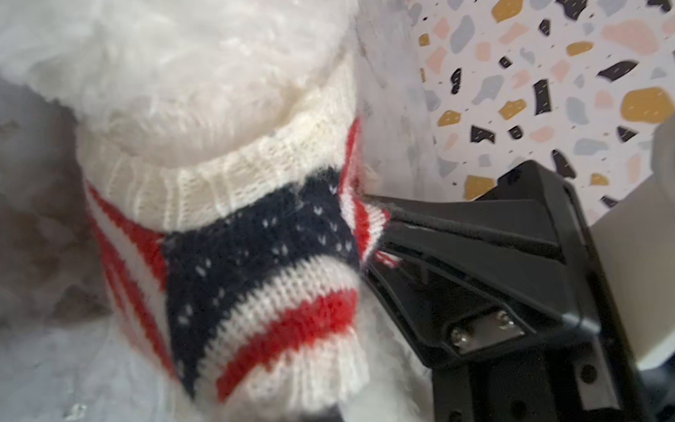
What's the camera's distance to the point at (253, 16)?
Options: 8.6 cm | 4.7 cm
8.6 cm

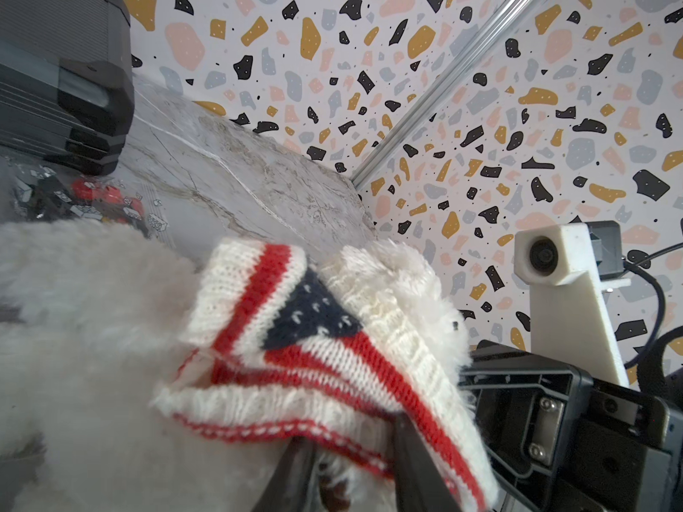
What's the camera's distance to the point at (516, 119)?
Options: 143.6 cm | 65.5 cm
65.5 cm

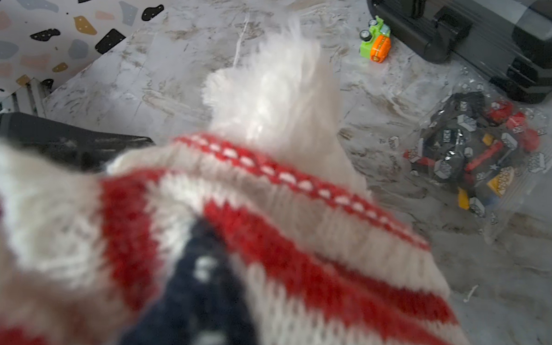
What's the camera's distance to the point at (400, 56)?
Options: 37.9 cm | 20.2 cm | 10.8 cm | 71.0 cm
37.9 cm

